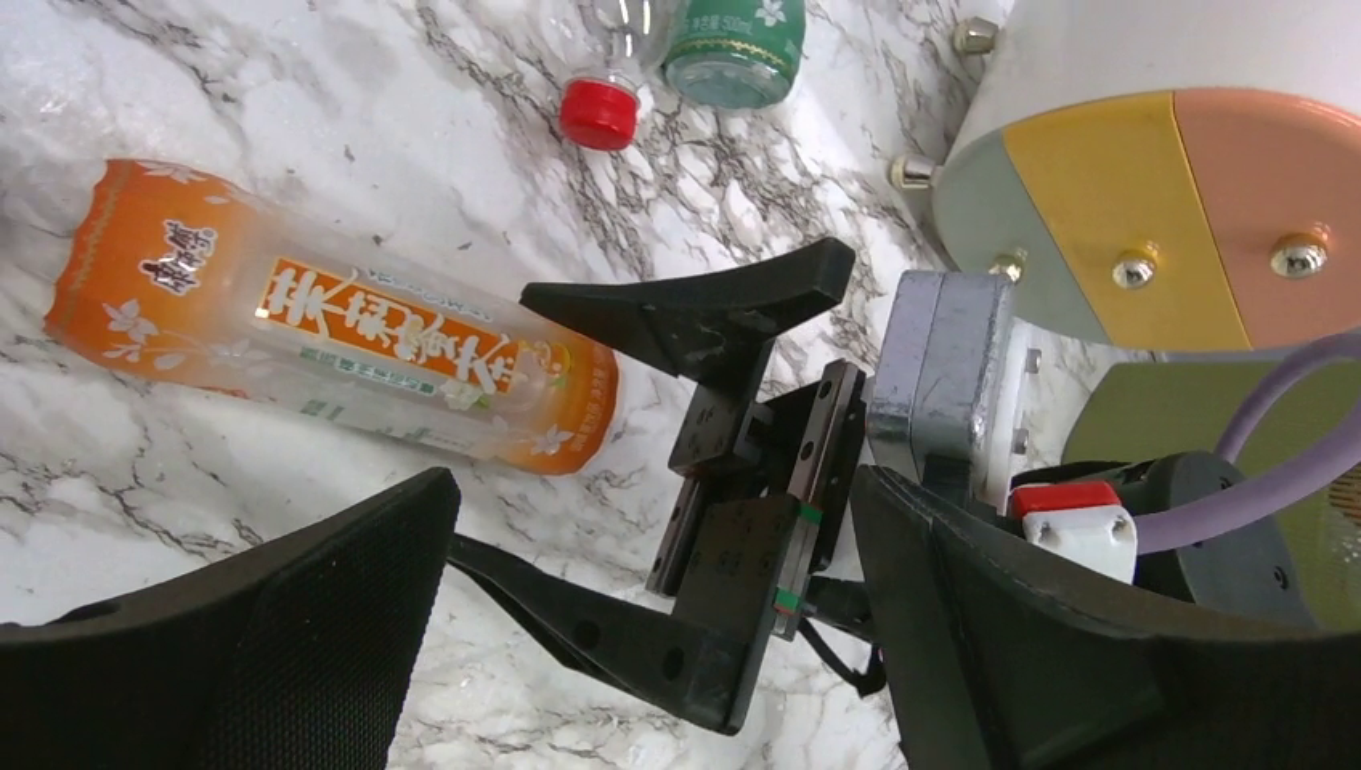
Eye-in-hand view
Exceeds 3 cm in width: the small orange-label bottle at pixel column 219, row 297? yes
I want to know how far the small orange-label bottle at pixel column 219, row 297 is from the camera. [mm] 193 mm
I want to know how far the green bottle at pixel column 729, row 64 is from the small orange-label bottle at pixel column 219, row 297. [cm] 23 cm
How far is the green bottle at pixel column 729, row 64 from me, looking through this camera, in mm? 314 mm
